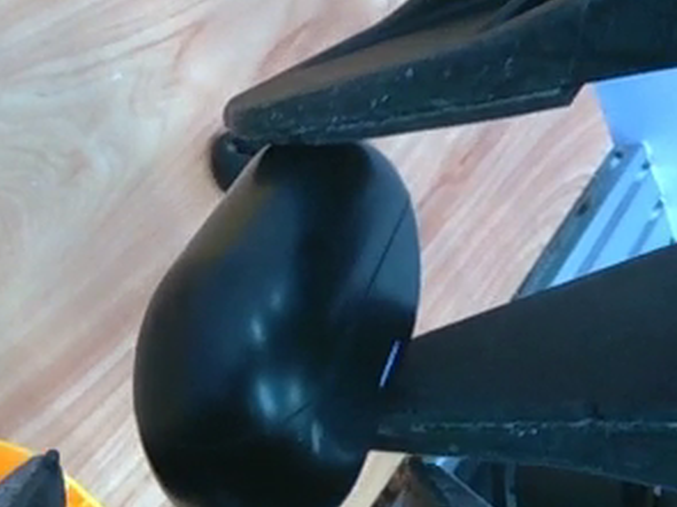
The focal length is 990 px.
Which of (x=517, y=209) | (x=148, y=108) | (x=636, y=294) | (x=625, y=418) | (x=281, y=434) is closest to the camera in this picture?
(x=281, y=434)

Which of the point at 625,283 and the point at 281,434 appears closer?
the point at 281,434

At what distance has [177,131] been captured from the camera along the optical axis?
0.33 metres

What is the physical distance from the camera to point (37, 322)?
0.893ft

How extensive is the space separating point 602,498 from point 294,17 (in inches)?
9.18

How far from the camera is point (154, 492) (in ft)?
0.97

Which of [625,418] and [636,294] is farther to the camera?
[636,294]

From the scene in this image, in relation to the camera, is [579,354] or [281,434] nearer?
[281,434]

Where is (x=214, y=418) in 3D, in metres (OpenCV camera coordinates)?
(-0.014, 0.018, 0.108)

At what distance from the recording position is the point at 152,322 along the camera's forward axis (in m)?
0.11

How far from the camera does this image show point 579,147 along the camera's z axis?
23.88 inches

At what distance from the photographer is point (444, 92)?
0.412ft

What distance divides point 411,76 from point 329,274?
26 mm

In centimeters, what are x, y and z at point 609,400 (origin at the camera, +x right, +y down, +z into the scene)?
(3.6, 2.0, 13.7)

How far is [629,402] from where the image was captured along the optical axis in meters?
0.14

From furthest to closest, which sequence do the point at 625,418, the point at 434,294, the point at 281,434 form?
the point at 434,294 > the point at 625,418 > the point at 281,434

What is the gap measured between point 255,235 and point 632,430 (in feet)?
0.19

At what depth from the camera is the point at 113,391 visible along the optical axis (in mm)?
289

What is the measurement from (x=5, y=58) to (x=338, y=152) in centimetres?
17.6

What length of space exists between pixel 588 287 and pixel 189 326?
0.268 ft

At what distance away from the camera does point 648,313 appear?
0.16 metres

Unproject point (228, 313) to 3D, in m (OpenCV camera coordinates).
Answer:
(-0.013, 0.007, 0.111)

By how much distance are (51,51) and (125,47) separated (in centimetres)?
3.1
